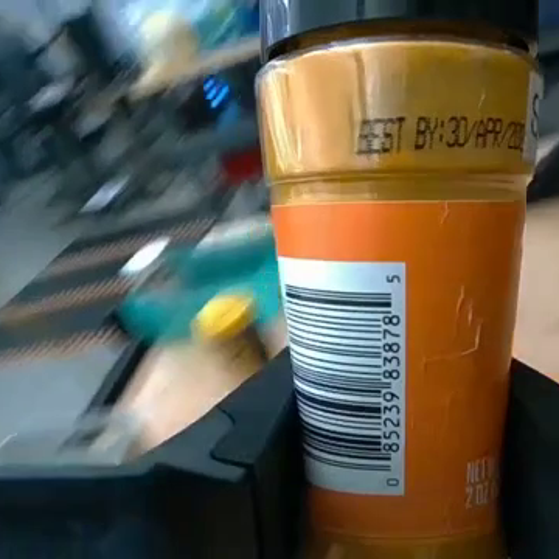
- the lid @ (227,312)-the orange-bodied jar @ (399,87) closer to camera: the orange-bodied jar
- direct distance the orange-bodied jar @ (399,87)–the lid @ (227,312): 37 cm
- the lid @ (227,312) width across: 5 cm
